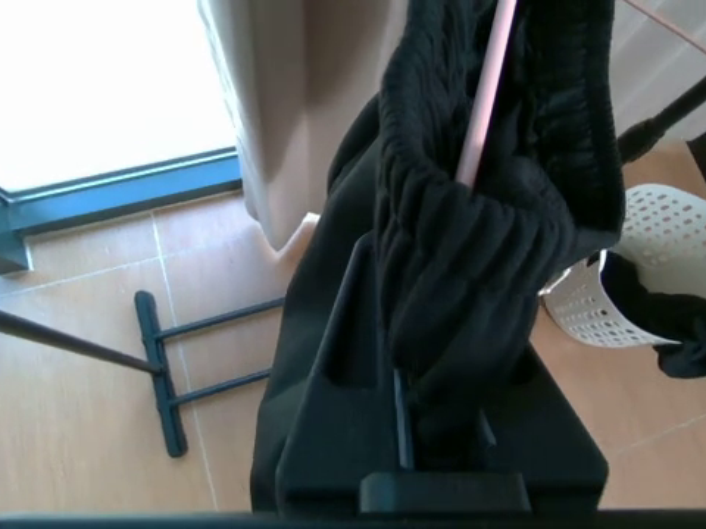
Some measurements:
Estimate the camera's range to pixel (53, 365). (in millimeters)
1206mm
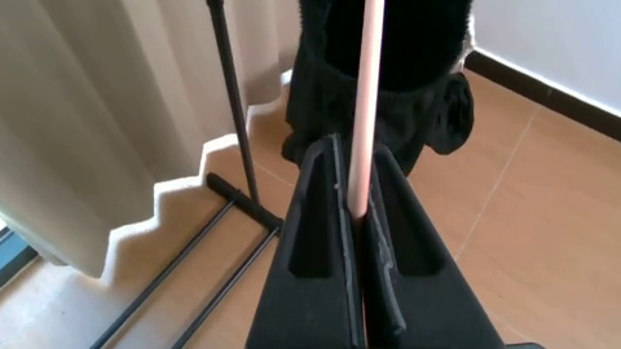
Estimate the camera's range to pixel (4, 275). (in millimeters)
1170mm
